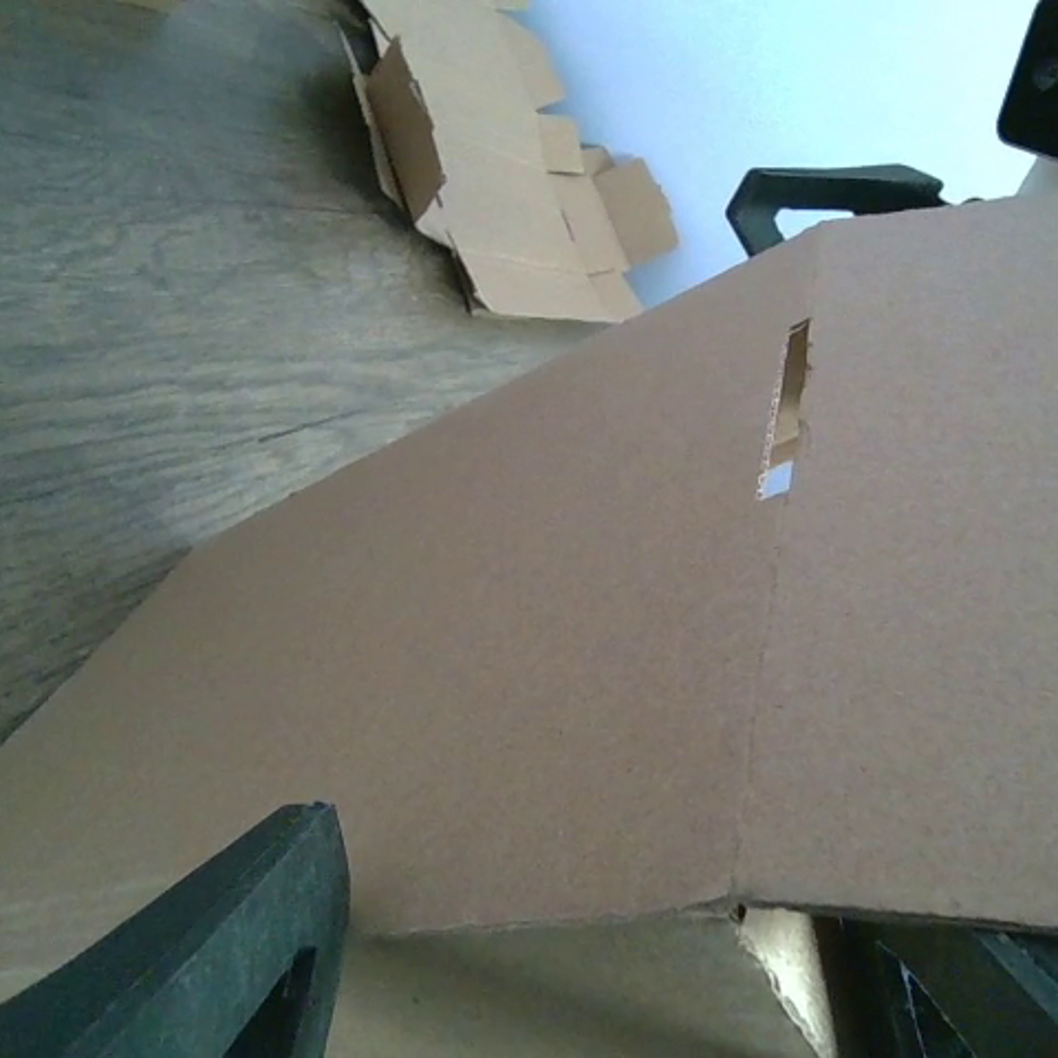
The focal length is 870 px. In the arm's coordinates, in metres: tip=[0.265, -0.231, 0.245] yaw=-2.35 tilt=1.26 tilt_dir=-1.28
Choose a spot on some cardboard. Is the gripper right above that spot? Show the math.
Cardboard: at (964, 677)
Where the gripper would land: (594, 851)
Gap right in the image ≈ -0.003 m
Gap up in the image ≈ 0.009 m
Image right, in the arm's axes = (cos(yaw), sin(yaw)) = (cos(-2.35), sin(-2.35)) = (-0.703, -0.711)
Image up, in the arm's axes = (-sin(yaw), cos(yaw)) = (0.711, -0.703)
Move = gap right × image right + gap up × image up = -0.003 × (-0.703, -0.711) + 0.009 × (0.711, -0.703) = (0.009, -0.004) m
New position = tip + move = (0.265, -0.231) + (0.009, -0.004) = (0.274, -0.235) m
Distance to move = √(0.009² + (-0.004)²) = 0.010 m
Lined up (within 0.02 m)? 0.010 < 0.02, so yes
